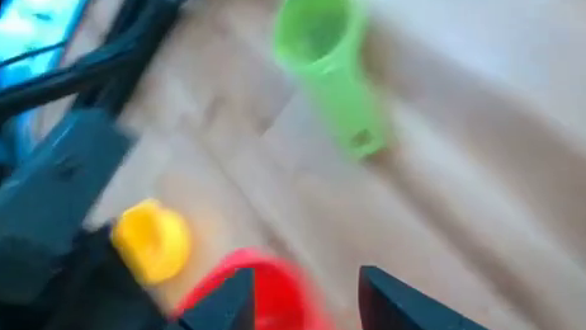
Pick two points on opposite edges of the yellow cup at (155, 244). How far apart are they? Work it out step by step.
Actual span: about 7.3 cm
Opposite edges: (133, 207), (174, 274)
Span in the image = sqrt((174 - 133)^2 + (274 - 207)^2) = 79 px
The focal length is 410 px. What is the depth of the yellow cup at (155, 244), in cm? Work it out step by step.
Depth = focal length * actual span / span in the image = 410 * 7.3 / 79 = 37.9 cm
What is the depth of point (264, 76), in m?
0.353
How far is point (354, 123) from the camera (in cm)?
27.5
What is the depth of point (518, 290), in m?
0.233
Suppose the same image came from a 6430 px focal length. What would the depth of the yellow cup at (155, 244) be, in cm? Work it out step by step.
Depth = focal length * actual span / span in the image = 6430 * 7.3 / 79 = 594.2 cm
